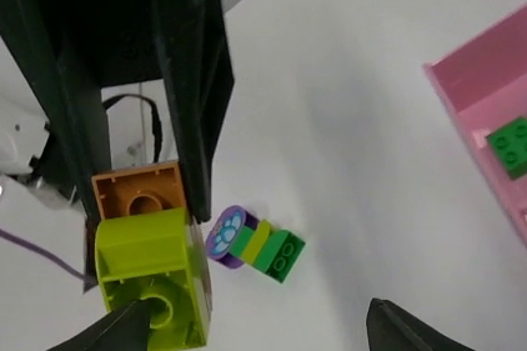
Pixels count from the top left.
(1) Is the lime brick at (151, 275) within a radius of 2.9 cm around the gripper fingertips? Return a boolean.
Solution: False
